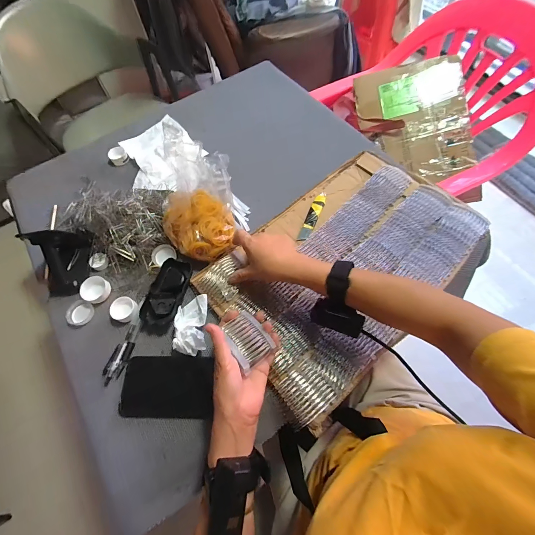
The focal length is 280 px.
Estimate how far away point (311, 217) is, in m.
0.511
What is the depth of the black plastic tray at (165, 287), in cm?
45.8
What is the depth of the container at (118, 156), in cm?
62.5
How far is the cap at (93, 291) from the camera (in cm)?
48.2
